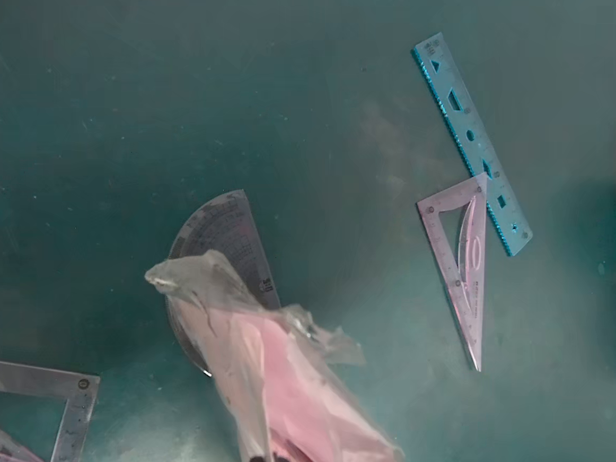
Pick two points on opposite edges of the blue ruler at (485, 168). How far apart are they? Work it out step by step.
Real size ≈ 15.6 cm
Opposite edges: (425, 40), (522, 247)
Size in pixels = √((522 - 425)² + (247 - 40)²) = 229 px
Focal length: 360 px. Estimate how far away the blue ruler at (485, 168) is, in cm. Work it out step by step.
Distance = focal length · real size / size in pixels = 360 · 15.6 / 229 = 24.5 cm
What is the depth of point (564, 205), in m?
0.291
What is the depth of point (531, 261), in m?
0.271
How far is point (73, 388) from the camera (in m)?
0.152
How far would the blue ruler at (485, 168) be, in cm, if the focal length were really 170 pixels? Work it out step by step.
Distance = focal length · real size / size in pixels = 170 · 15.6 / 229 = 11.6 cm
